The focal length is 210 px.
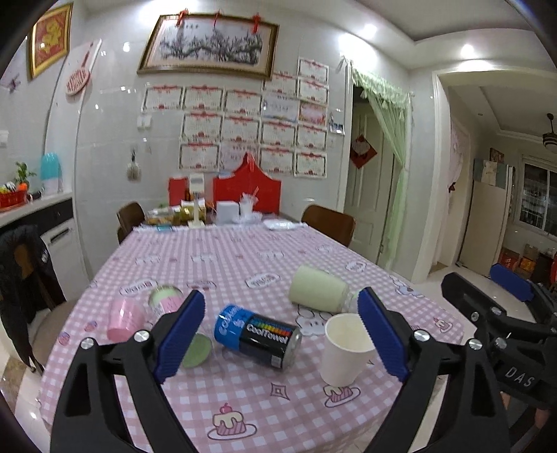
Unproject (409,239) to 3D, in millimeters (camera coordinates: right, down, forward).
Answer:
(1433, 66, 2076)

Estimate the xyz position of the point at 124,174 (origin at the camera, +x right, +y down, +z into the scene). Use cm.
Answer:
(-102.4, -38.5, 110.5)

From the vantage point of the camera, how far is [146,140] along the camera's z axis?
110.0 cm

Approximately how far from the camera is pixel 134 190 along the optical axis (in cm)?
116.5

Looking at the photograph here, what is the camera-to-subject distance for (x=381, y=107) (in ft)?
5.351

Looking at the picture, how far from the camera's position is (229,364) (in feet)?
0.848

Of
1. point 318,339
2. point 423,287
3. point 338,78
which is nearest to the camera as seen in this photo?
point 318,339

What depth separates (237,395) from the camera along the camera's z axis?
0.683 ft

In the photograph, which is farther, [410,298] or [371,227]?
[371,227]

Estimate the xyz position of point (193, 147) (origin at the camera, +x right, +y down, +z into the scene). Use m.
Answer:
(-0.568, -0.559, 1.238)

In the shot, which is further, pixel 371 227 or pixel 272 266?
pixel 371 227

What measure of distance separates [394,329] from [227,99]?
1.536 metres

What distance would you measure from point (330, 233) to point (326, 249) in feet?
1.128

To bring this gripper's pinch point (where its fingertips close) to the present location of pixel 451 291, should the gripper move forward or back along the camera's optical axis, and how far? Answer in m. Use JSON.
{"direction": "back", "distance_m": 0.030}

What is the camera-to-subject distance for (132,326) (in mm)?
238

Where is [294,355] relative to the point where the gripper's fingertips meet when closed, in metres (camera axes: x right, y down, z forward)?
(0.020, 0.135, 0.134)

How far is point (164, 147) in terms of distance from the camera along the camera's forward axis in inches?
45.89

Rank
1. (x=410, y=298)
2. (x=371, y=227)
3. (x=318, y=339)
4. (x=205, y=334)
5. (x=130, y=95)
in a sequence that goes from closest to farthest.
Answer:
(x=205, y=334) → (x=318, y=339) → (x=410, y=298) → (x=130, y=95) → (x=371, y=227)

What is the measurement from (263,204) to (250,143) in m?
0.455

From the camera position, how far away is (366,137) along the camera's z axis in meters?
2.224

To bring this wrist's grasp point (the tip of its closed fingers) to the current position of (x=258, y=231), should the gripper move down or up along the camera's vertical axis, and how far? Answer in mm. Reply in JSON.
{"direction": "up", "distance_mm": 41}

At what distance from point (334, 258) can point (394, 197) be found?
188.6 cm

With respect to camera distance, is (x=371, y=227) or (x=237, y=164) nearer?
(x=237, y=164)

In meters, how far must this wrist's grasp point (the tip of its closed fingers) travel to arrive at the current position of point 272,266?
0.470

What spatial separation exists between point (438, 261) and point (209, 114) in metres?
3.426

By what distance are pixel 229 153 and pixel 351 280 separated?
116.4 centimetres

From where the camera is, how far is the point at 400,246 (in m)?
2.189
